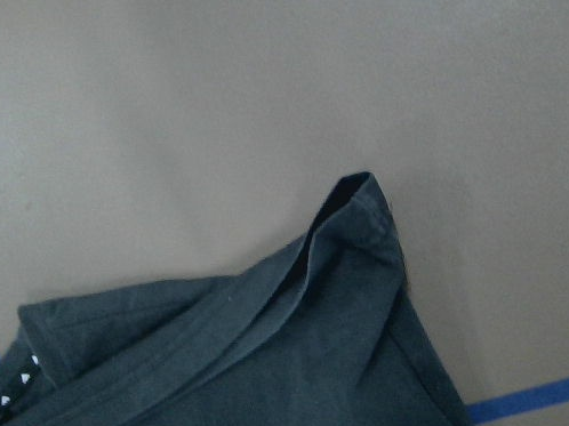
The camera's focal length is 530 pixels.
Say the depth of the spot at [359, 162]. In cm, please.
The depth is 24.5 cm.
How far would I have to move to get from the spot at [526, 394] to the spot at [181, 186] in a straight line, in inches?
About 7.6 in, straight-line.
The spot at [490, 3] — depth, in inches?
The depth is 8.6 in.
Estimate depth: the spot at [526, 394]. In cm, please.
Depth: 22.9 cm.
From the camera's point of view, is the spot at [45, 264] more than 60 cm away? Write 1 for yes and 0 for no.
0
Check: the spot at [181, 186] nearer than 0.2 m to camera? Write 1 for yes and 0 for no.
0
